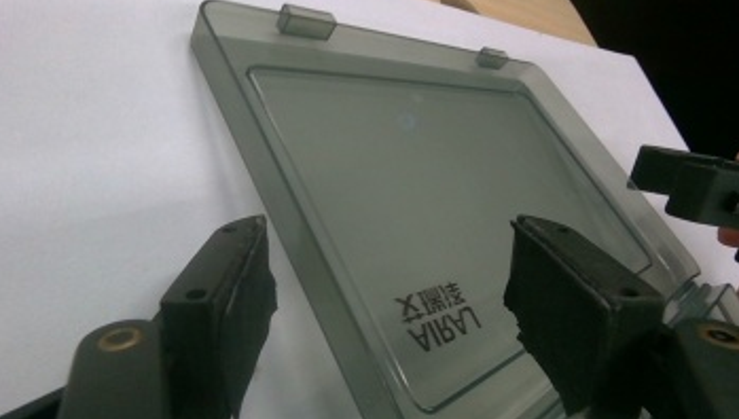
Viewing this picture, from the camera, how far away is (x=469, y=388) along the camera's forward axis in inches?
5.08

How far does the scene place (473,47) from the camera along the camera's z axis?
24.7 centimetres

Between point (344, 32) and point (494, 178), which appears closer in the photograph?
point (344, 32)

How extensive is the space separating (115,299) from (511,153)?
0.177 m

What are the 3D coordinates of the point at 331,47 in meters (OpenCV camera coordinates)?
(-0.014, -0.059, 0.168)

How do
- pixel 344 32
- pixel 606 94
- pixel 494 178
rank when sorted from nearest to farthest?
pixel 344 32 < pixel 494 178 < pixel 606 94

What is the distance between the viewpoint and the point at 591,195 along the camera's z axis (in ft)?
0.831

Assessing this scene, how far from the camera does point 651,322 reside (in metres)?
0.066

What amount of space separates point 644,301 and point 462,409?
0.070 meters

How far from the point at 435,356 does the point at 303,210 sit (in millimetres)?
56

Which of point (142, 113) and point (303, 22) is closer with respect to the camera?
point (142, 113)

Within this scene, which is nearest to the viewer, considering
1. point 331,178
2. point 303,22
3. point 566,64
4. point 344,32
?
point 331,178

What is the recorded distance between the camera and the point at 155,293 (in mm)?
96

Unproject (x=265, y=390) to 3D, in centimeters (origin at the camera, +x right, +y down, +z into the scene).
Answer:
(-2.4, 4.1, 10.3)

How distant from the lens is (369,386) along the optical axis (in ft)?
0.335

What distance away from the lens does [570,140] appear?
0.867 feet

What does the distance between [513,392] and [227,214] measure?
10.2 centimetres

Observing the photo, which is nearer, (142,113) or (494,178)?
(142,113)

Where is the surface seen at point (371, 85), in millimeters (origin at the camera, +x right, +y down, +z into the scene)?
(0, -46, 174)

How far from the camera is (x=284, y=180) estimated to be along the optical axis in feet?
0.343

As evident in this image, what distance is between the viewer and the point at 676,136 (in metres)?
0.445

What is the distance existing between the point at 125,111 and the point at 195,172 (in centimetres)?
2.2

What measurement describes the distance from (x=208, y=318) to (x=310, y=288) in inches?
1.80
